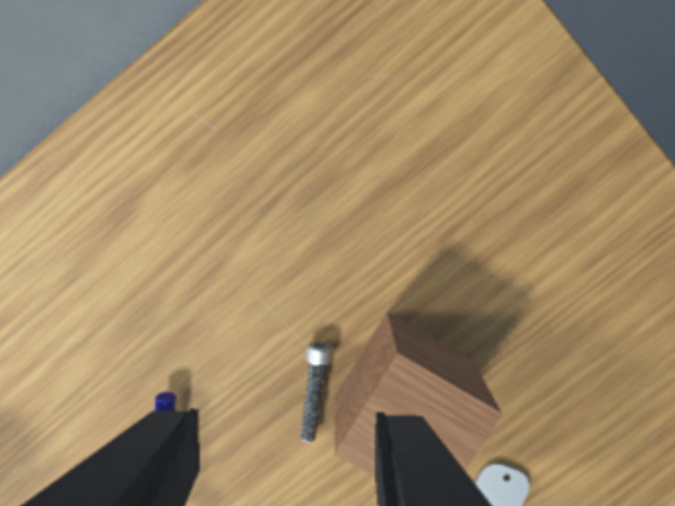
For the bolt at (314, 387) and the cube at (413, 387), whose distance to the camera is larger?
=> The bolt.
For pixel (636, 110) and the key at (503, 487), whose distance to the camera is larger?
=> Pixel (636, 110).
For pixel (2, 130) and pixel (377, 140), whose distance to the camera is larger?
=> Pixel (2, 130).
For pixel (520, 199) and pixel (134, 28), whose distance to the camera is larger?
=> Pixel (134, 28).
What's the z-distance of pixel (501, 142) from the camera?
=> 0.278 m.
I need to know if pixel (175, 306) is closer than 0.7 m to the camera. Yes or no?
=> Yes.
